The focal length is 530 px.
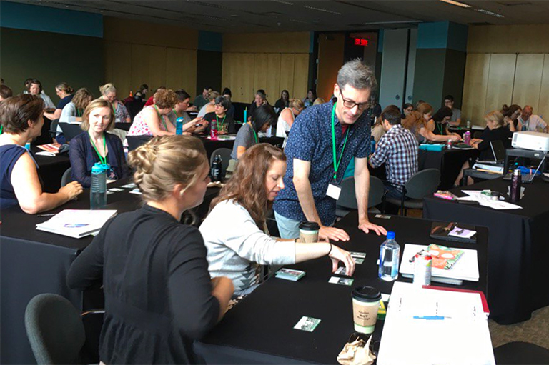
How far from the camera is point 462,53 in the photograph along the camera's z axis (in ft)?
43.0

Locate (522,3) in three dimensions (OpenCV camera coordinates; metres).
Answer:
(4.36, -3.14, 9.24)

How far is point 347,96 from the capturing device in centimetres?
242

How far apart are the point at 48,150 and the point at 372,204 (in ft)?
10.8

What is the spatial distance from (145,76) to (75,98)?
9.42 metres

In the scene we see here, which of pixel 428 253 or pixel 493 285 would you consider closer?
pixel 428 253

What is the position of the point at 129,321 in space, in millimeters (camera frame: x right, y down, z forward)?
(-403, 386, 1465)

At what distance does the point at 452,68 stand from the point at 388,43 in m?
2.11

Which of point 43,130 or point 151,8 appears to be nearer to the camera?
point 43,130

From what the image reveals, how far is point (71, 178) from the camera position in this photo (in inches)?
146

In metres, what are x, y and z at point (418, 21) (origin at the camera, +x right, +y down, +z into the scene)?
(3.43, -3.83, 12.52)

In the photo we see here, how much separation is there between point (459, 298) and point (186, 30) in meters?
16.6

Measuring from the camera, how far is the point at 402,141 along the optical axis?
5016mm

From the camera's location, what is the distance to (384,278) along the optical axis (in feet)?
6.29

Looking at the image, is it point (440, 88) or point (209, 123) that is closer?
point (209, 123)

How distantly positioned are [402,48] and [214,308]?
44.7ft

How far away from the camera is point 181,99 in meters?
7.42

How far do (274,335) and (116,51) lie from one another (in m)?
15.2

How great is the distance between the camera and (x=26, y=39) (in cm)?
1315

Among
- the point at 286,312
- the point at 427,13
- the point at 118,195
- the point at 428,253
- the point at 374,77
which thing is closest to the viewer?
the point at 286,312

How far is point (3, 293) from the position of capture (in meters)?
2.37

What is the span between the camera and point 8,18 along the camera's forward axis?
12852 millimetres

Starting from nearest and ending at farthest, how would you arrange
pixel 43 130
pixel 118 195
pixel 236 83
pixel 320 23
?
pixel 118 195 < pixel 43 130 < pixel 320 23 < pixel 236 83
